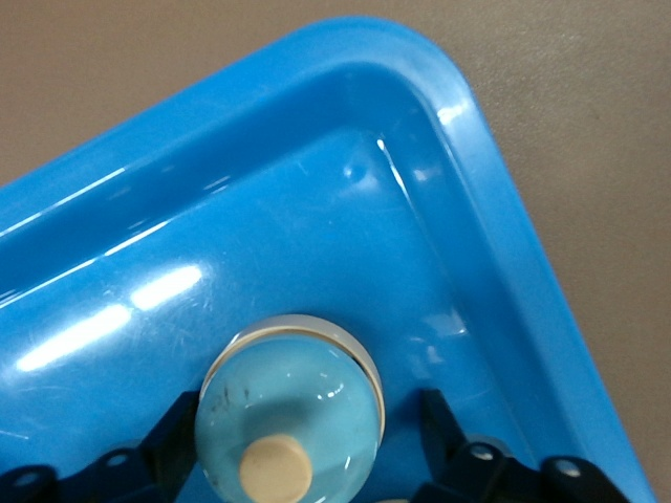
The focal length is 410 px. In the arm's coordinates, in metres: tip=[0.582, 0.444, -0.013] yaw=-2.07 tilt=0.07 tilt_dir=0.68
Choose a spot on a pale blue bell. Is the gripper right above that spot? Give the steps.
Pale blue bell: at (291, 419)
Spot straight below the gripper: (311, 400)
Error right in the image ≈ 0.000 m
Error up in the image ≈ 0.016 m (as if seen from straight overhead; perspective puts the point's pixel below the landing spot)
Image right, in the arm's axes = (cos(yaw), sin(yaw)) = (cos(-2.07), sin(-2.07)) = (-0.479, -0.878)
Image up, in the arm's axes = (-sin(yaw), cos(yaw)) = (0.878, -0.479)
Move = error right * image right + error up * image up = 0.000 * (-0.479, -0.878) + 0.016 * (0.878, -0.479) = (0.014, -0.008) m
New position = tip + move = (0.582, 0.444) + (0.014, -0.008) = (0.596, 0.436) m
Length of the move = sqrt(0.014^2 + (-0.008)^2) = 0.016 m
Lined up (within 0.02 m)? 0.016 < 0.02, so yes
